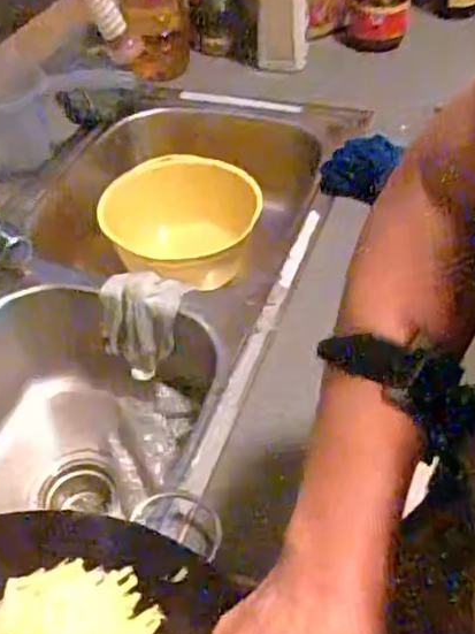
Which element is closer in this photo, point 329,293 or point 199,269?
point 329,293

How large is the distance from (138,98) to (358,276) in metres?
0.752

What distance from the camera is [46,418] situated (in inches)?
33.26

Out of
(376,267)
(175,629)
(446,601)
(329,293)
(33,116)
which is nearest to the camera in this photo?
(446,601)

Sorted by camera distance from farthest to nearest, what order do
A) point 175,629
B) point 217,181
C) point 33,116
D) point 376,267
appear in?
point 217,181 → point 33,116 → point 175,629 → point 376,267

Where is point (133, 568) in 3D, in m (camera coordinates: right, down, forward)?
(-0.071, 0.173, 0.493)

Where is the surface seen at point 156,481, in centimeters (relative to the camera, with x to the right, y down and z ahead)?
(-8.5, 17.3, 75.4)

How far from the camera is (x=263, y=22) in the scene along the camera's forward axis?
105.3 cm

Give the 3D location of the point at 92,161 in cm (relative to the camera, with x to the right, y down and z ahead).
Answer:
(-20.8, -22.3, 101.1)

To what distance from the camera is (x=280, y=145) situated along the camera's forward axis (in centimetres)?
105.3

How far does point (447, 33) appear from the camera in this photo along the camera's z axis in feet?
3.663

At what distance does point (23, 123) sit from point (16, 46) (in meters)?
0.100

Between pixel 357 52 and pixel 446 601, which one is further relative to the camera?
pixel 357 52

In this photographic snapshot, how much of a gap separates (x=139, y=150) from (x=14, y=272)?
12.45 inches

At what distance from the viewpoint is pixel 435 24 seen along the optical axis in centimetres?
109.9

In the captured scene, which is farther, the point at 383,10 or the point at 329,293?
the point at 383,10

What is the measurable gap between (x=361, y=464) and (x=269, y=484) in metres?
0.236

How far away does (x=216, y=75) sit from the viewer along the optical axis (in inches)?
43.45

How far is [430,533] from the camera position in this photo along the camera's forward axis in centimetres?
34.3

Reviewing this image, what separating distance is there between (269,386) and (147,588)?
0.246m

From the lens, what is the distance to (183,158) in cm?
102.0

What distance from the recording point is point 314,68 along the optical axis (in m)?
1.072

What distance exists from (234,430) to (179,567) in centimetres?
16.3
